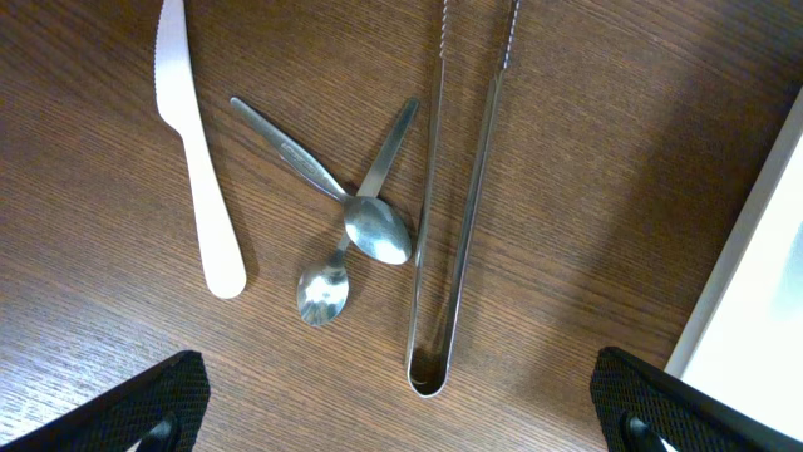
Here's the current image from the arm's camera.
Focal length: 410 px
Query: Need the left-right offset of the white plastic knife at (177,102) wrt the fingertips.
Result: 5 inches to the left
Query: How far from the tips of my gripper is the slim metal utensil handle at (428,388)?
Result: 6 inches
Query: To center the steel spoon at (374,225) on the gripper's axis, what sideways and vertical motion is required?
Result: 1 inch to the left and 1 inch down
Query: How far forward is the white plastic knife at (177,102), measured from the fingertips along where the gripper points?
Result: 6 inches
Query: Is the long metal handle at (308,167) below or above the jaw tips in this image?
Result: Above
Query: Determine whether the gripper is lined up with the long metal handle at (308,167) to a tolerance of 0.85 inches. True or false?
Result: False
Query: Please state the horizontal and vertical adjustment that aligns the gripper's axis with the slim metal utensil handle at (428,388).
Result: 1 inch to the right, 4 inches down
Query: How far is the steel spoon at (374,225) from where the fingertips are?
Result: 5 inches
